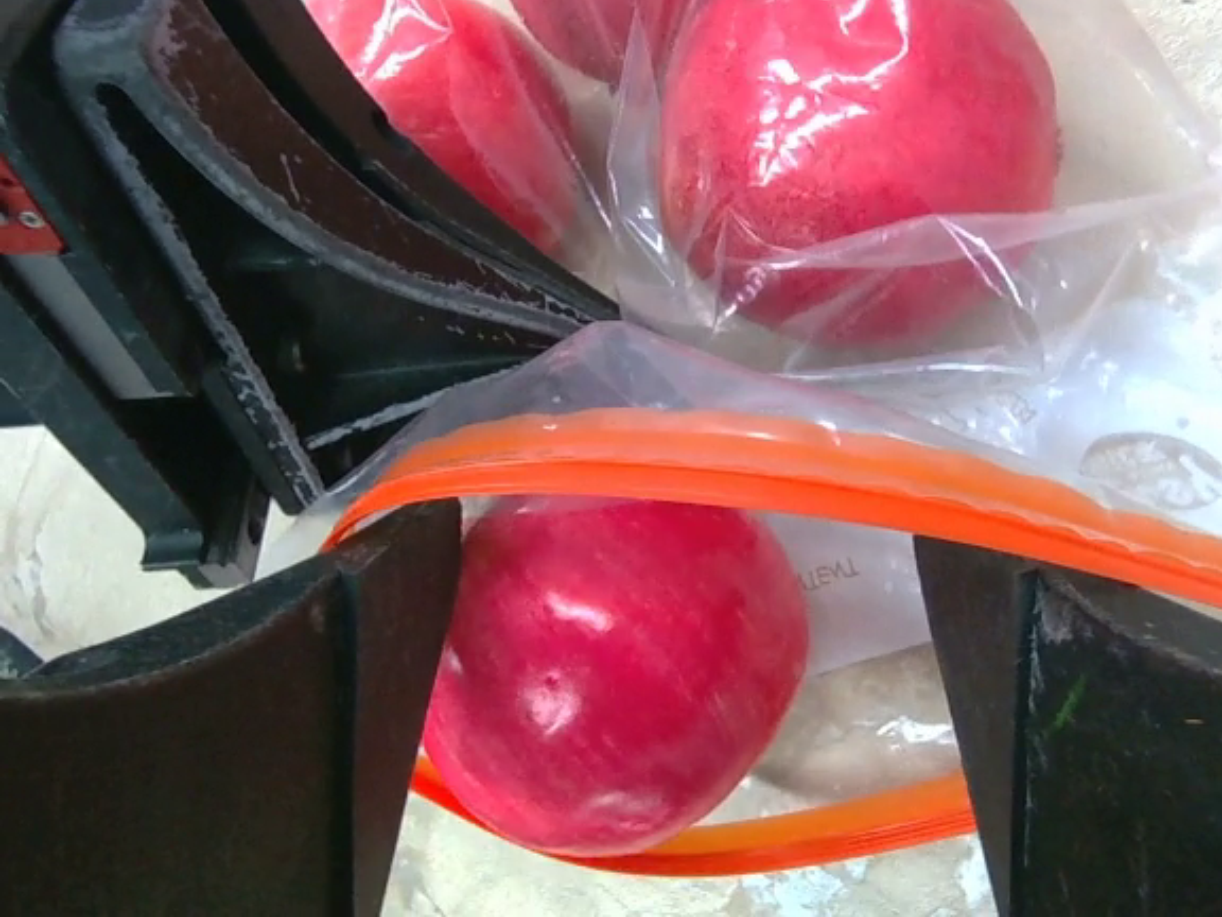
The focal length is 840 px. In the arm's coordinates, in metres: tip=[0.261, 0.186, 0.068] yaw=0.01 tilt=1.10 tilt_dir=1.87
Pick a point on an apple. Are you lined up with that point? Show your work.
Apple: at (624, 663)
Where the gripper would land, going straight down: (686, 507)
Gap right in the picture: about -0.002 m
Gap up in the picture: about -0.025 m
Picture right, in the arm's axes = (cos(yaw), sin(yaw)) = (cos(0.01), sin(0.01)) = (1.000, 0.010)
Picture up, in the arm's axes = (-sin(yaw), cos(yaw)) = (-0.010, 1.000)
Move = gap right * picture right + gap up * picture up = -0.002 * (1.000, 0.010) + (-0.025) * (-0.010, 1.000) = (-0.002, -0.025) m
Goal = tip + move = (0.261, 0.186) + (-0.002, -0.025) = (0.259, 0.161) m
Length of the move = sqrt((-0.002)^2 + (-0.025)^2) = 0.025 m
Lined up (within 0.02 m)? 0.025 >= 0.02, so no
